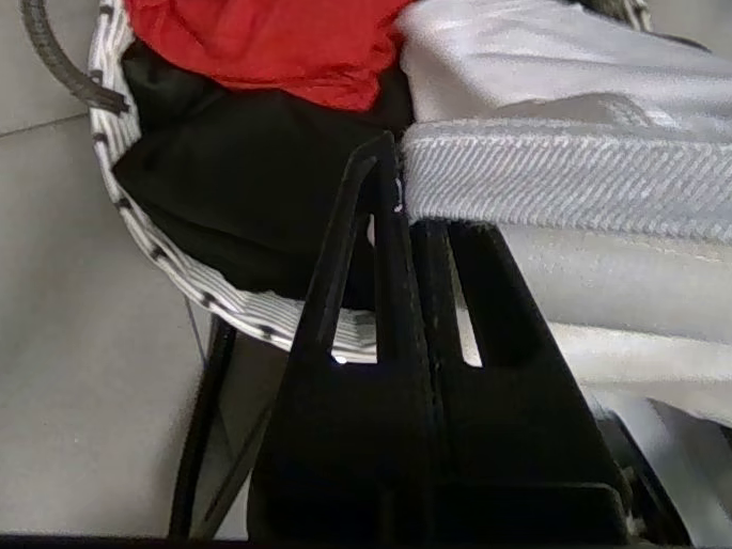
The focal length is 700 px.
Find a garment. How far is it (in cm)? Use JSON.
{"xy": [228, 170], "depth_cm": 44.0}
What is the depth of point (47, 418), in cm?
72.9
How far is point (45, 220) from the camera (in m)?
0.737
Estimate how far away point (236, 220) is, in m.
0.441
